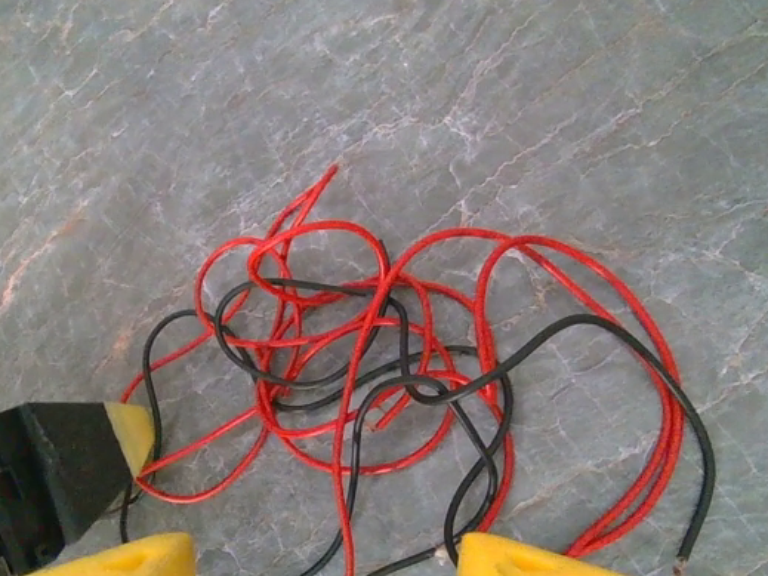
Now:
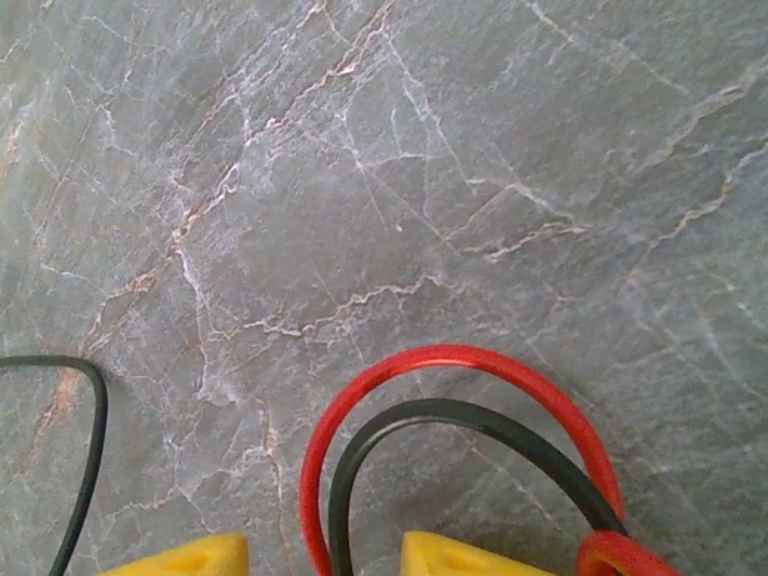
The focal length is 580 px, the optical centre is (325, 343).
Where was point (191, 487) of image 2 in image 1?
[202, 387]
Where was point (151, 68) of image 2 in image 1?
[188, 186]
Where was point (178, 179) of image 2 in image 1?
[202, 243]
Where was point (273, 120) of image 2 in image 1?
[255, 223]
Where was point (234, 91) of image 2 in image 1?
[236, 207]
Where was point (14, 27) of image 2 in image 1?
[86, 141]
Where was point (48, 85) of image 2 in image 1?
[113, 180]
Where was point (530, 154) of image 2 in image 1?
[358, 252]
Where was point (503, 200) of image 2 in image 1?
[348, 267]
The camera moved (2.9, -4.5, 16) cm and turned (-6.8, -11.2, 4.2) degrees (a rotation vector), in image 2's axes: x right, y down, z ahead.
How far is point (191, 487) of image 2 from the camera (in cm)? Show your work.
In image 1: (202, 387)
Lens distortion: small
Corrected for the turn = (202, 387) rotated by (6.8, 11.2, -4.2) degrees = (318, 322)
Shift in y = 322 - 487 = -165 px
Pixels from centre = 322 - 343 = -21 px
Depth = (focal length · move down - pixels from centre · move ahead) / shift = (580 · (-4.5) - (-21) · 16) / (-165) = (-2610 - (-336)) / (-165) = -2274 / (-165) = 13.8 cm
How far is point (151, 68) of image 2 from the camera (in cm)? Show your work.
In image 1: (188, 186)
Lens distortion: small
Corrected for the turn = (188, 186) rotated by (6.8, 11.2, -4.2) degrees = (287, 122)
Shift in x = 287 - 151 = 136 px
Pixels from centre = 287 - 325 = -38 px
Depth = (focal length · move right - pixels from centre · move ahead) / shift = (580 · 2.9 - (-38) · 16) / 136 = (1682 - (-608)) / 136 = 2290 / 136 = 16.8 cm
